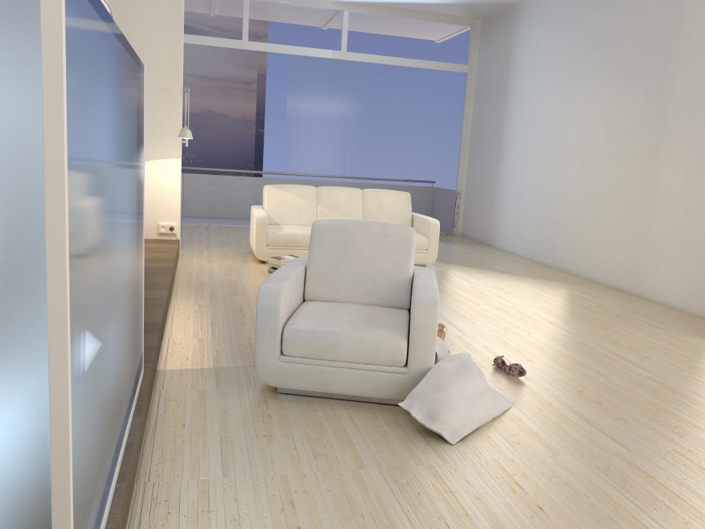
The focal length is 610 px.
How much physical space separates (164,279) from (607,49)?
5.46 meters

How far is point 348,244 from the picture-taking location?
360 cm

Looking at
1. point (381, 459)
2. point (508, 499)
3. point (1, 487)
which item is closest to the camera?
point (1, 487)

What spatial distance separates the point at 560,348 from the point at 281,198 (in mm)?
4038

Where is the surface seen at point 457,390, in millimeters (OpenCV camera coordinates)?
(501, 599, 2911)

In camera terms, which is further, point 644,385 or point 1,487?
point 644,385

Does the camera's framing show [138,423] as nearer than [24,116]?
No

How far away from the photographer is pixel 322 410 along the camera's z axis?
299 centimetres

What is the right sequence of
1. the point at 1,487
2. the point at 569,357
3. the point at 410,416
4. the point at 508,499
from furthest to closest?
the point at 569,357 → the point at 410,416 → the point at 508,499 → the point at 1,487

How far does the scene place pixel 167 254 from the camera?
6.06m

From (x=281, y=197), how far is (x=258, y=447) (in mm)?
5012

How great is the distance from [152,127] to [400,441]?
527 cm

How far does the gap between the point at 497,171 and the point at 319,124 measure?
2.90 meters

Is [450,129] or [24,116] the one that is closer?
[24,116]

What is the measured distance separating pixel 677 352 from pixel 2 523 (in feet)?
14.4

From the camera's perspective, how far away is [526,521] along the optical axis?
85.1 inches

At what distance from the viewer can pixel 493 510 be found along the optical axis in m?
2.22

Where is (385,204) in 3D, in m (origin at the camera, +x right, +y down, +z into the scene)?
(0.42, -0.74, 7.62)

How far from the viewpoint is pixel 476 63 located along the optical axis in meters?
10.2

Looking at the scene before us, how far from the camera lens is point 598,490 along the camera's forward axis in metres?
2.40

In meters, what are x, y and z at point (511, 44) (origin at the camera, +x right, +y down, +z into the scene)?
(2.35, -3.26, 9.06)

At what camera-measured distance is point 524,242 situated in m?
8.58

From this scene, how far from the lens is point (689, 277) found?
18.7 feet
